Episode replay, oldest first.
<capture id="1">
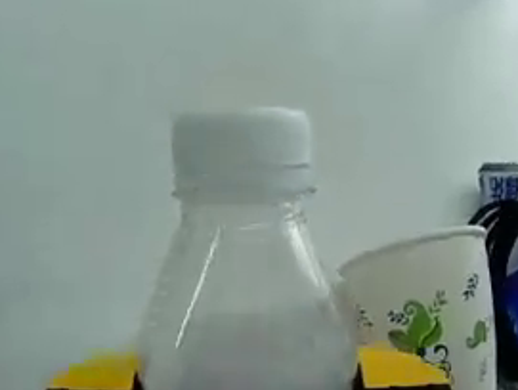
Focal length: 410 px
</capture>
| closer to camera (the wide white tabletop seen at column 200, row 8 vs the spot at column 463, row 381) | The spot at column 463, row 381. |
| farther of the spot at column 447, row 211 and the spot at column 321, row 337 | The spot at column 447, row 211. |
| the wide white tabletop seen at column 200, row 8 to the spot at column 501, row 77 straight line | 11 inches. |
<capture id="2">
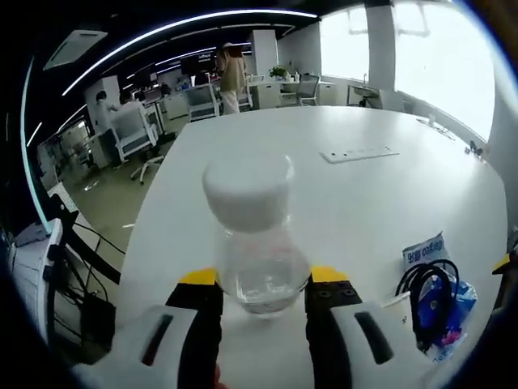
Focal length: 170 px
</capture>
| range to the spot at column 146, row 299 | 6 inches. |
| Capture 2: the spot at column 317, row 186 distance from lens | 12 inches. |
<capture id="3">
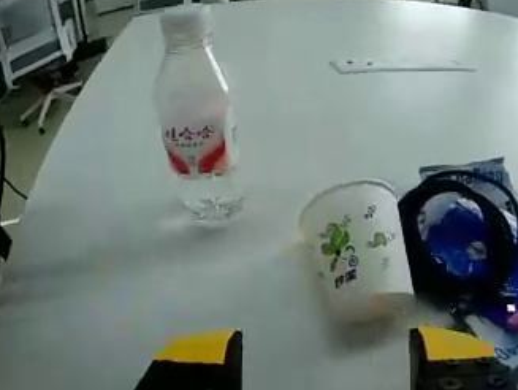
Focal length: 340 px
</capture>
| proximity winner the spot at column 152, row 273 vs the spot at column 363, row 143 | The spot at column 152, row 273. |
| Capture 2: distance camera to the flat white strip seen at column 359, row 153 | 16 inches. |
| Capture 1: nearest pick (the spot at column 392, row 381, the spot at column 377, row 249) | The spot at column 392, row 381. |
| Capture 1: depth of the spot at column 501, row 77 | 13 inches. |
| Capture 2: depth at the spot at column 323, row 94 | 106 inches. |
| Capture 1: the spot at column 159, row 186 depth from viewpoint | 9 inches. |
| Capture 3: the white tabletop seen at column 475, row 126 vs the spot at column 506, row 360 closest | The spot at column 506, row 360. |
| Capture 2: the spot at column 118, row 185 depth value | 72 inches. |
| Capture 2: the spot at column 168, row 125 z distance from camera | 148 inches. |
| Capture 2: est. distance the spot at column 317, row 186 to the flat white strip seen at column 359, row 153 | 8 inches. |
